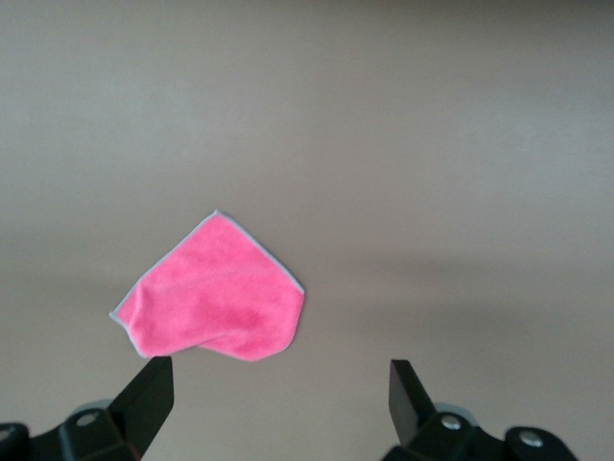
**how far forward along the tool axis is the towel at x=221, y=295 relative to the finger tips
[inches] No need to be exact. Answer in a sentence.**
The fingertips would come level with the towel after a forward move of 15 inches.

**Estimate the left/right move needed to align the gripper with the towel. [inches] No need to be exact. Answer in a sentence.**
The left-right offset of the towel with respect to the end effector is 5 inches to the left.

